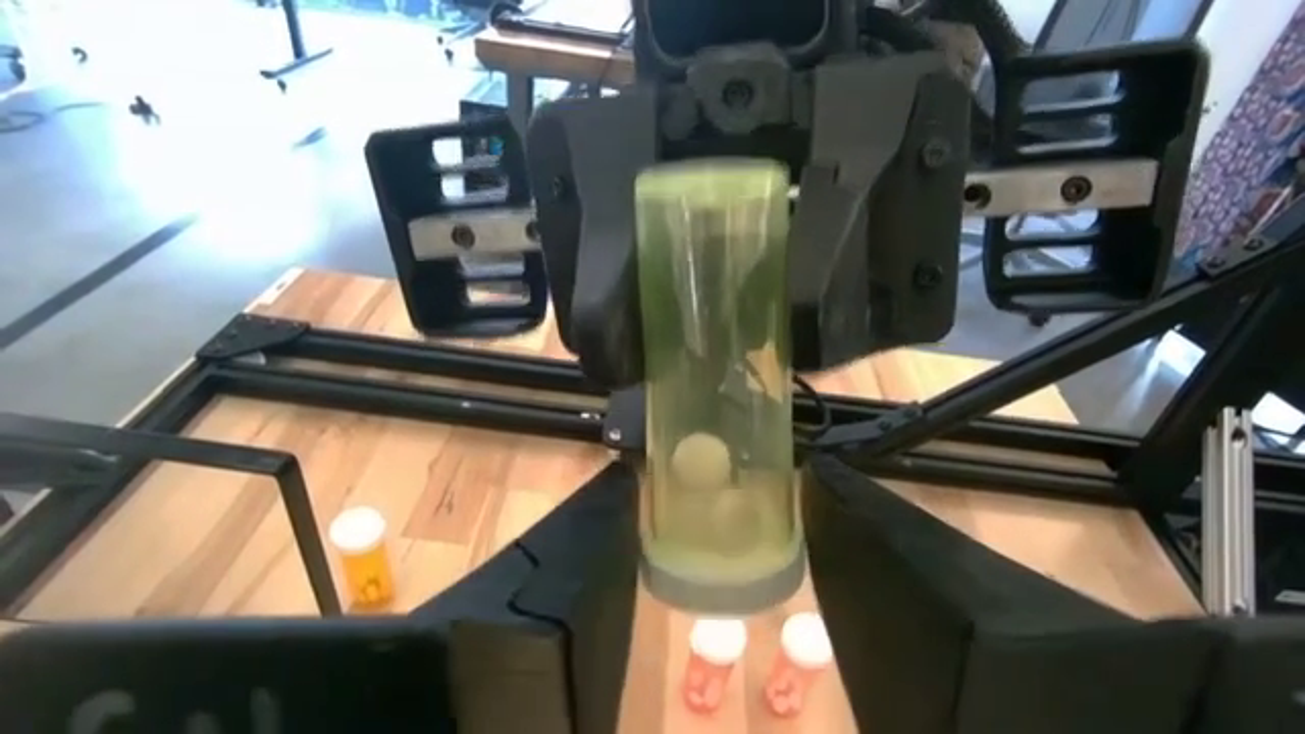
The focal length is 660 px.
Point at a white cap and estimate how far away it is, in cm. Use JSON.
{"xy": [804, 639], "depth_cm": 32.7}
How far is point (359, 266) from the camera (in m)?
2.260
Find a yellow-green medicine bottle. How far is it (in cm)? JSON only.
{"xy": [722, 531], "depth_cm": 10.0}
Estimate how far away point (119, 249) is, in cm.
218.2
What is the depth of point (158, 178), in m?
2.623
